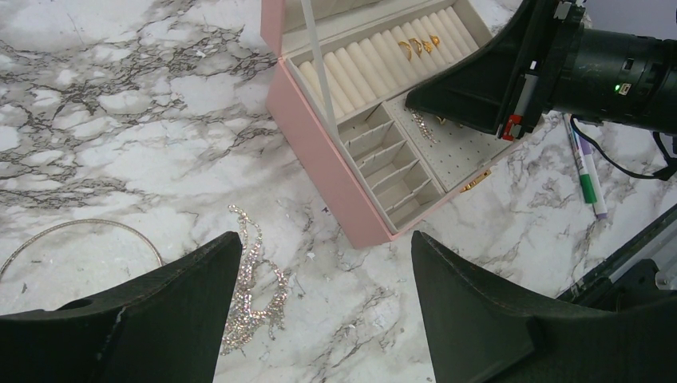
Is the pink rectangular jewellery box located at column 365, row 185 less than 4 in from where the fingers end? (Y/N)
N.
